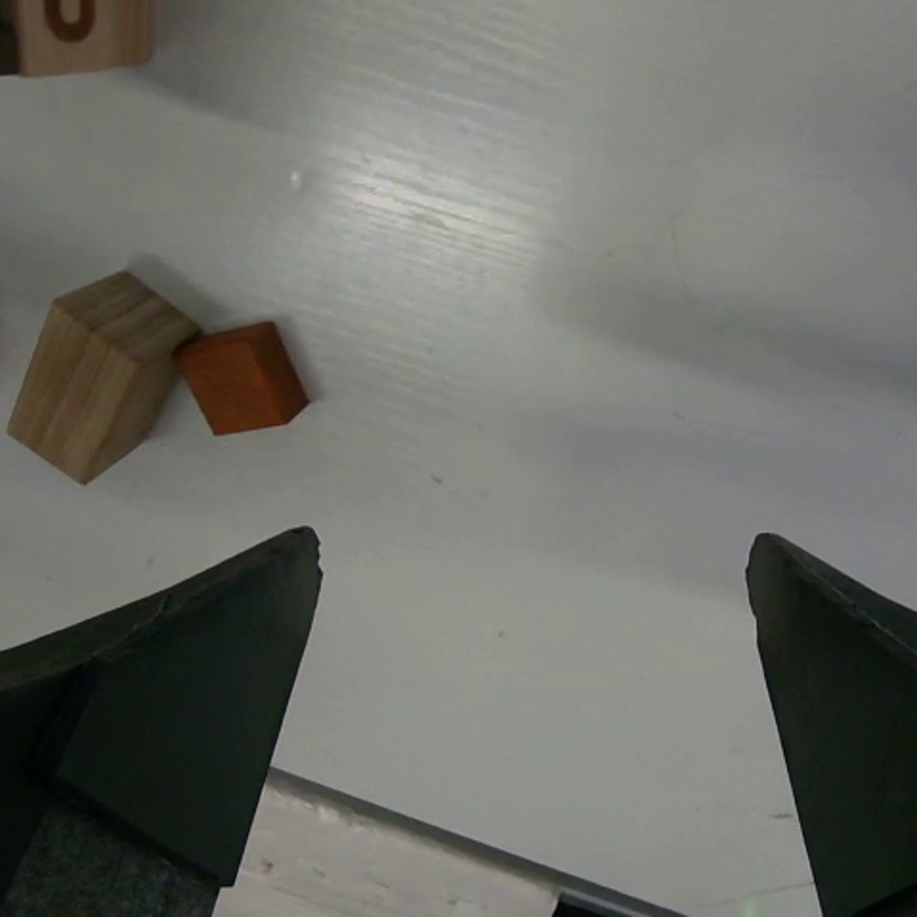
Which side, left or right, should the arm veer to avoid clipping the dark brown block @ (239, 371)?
Right.
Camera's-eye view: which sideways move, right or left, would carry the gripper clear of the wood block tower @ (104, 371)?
Right.
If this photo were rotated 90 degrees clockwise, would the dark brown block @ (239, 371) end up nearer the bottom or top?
Top.
